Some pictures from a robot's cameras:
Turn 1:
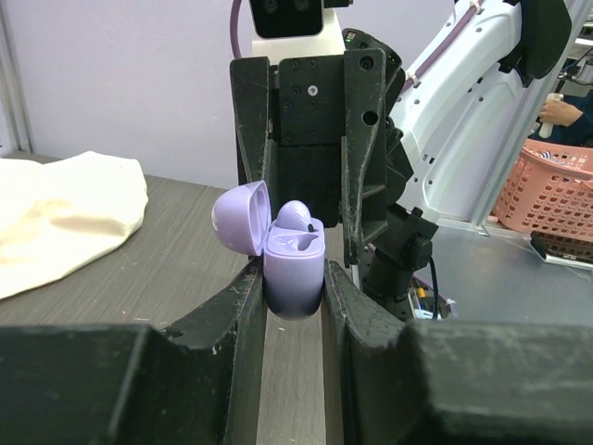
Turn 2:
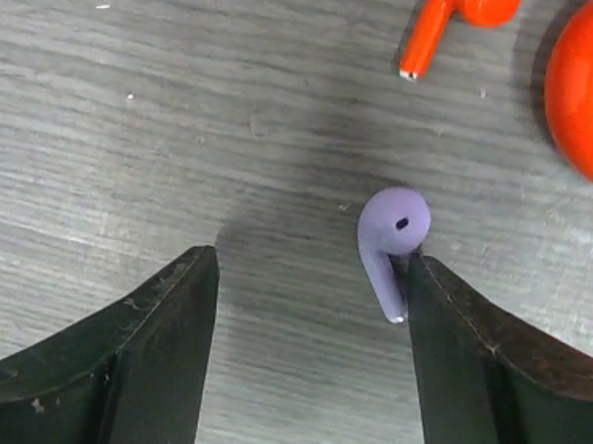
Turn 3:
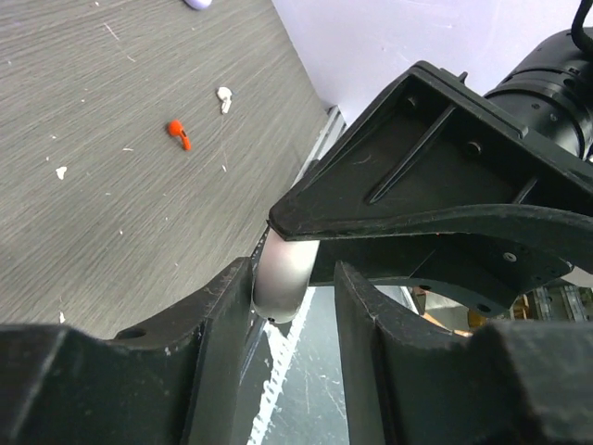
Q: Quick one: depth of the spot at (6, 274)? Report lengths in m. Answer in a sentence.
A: Judging by eye, the spot at (6, 274) is 0.227 meters from the camera.
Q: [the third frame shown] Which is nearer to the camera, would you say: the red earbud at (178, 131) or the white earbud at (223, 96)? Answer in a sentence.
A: Between the red earbud at (178, 131) and the white earbud at (223, 96), the one closer to the camera is the red earbud.
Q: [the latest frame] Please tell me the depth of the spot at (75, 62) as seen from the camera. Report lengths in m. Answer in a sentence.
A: The range from the camera to the spot at (75, 62) is 0.296 meters.
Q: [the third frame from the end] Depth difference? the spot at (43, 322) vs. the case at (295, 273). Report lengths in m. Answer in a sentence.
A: The distance from the camera to the spot at (43, 322) minus the distance to the case at (295, 273) comes out to 0.293 meters.
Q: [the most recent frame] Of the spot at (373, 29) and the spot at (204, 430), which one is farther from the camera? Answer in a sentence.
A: Of the spot at (204, 430) and the spot at (373, 29), the more remote from the camera is the spot at (373, 29).
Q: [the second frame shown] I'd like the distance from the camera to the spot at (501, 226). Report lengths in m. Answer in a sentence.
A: The camera is separated from the spot at (501, 226) by 0.148 meters.
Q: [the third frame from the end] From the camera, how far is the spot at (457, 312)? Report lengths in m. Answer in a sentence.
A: The camera's distance to the spot at (457, 312) comes out to 0.538 meters.
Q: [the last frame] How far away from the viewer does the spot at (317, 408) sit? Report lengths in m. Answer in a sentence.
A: The range from the camera to the spot at (317, 408) is 0.478 meters.
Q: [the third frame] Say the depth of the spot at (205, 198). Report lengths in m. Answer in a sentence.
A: From the lens, the spot at (205, 198) is about 0.390 meters away.
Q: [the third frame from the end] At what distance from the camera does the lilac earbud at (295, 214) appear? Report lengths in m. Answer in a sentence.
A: The lilac earbud at (295, 214) is at a depth of 0.135 meters.
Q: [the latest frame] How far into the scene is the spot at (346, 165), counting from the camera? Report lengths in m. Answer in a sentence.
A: The camera is separated from the spot at (346, 165) by 0.137 meters.
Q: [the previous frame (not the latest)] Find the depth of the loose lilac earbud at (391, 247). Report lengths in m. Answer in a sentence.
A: From the lens, the loose lilac earbud at (391, 247) is about 0.145 meters away.
